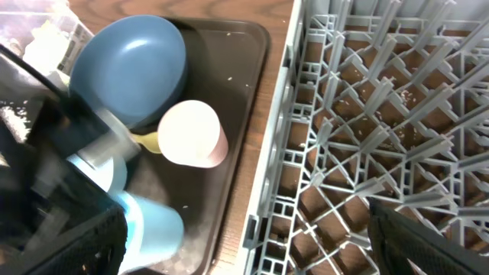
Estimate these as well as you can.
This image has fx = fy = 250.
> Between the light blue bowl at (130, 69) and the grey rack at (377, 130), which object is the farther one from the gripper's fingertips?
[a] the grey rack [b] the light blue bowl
b
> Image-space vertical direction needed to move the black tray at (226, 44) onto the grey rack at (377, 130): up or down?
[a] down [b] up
a
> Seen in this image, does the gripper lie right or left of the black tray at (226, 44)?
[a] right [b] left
a
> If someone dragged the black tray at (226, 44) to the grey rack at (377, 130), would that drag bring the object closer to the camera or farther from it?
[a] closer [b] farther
a
